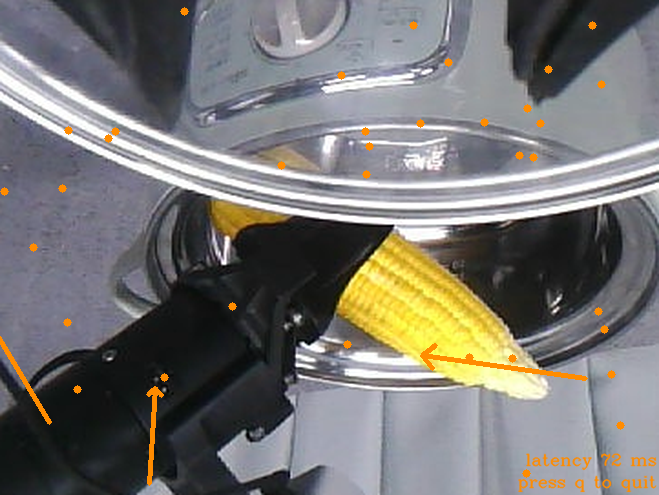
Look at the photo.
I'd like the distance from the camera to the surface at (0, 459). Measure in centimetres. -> 31.6
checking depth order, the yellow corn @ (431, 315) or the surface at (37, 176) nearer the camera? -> yellow corn @ (431, 315)
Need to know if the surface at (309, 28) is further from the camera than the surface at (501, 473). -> nope
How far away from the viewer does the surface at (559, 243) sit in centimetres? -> 46.0
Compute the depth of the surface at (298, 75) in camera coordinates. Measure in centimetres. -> 30.9
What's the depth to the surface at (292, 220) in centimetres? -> 38.3
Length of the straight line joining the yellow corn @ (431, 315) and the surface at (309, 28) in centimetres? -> 14.8
